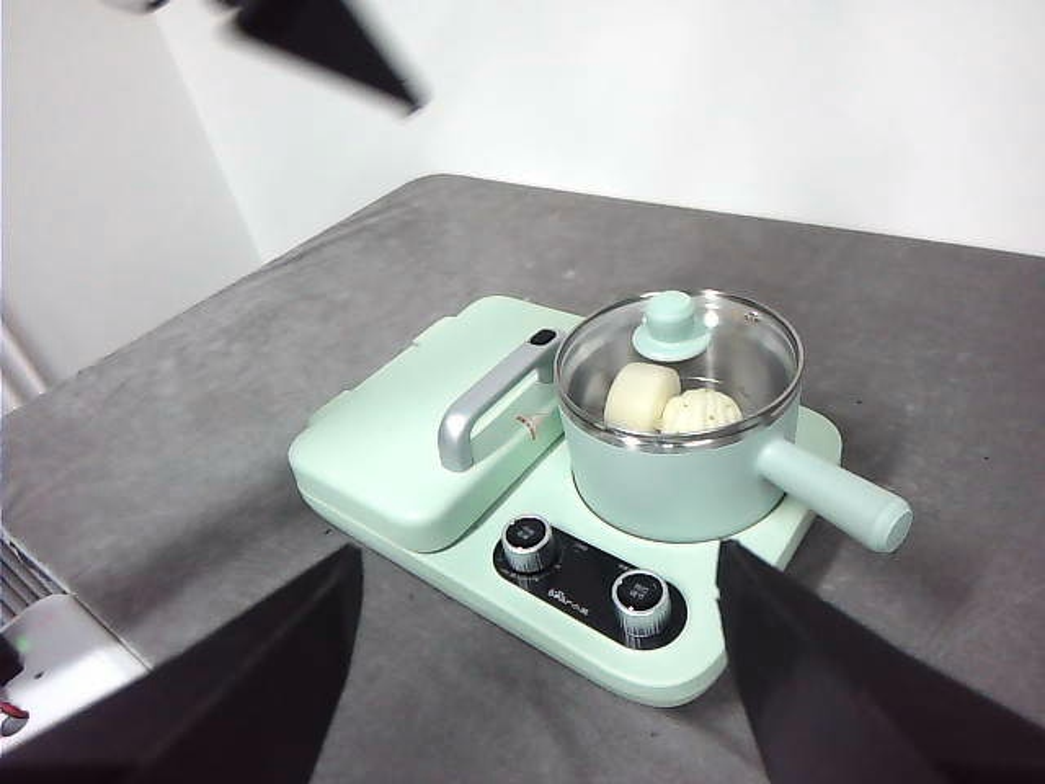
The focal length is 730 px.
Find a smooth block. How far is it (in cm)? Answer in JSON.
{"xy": [640, 397], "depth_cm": 48.9}
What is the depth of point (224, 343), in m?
0.879
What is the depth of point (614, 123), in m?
0.968
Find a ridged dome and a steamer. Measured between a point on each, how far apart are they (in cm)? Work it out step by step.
Ridged dome: pixel (702, 414), depth ≈ 46.6 cm
Steamer: pixel (678, 449), depth ≈ 42.3 cm
Gap in the image plane ≈ 3.1 cm
Depth gap = 46.6 − 42.3 = 4.3 cm
Distance = √(gap in the image plane² + depth gap²) = √(3.1² + 4.3²) = 5.3 cm
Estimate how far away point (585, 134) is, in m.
1.005
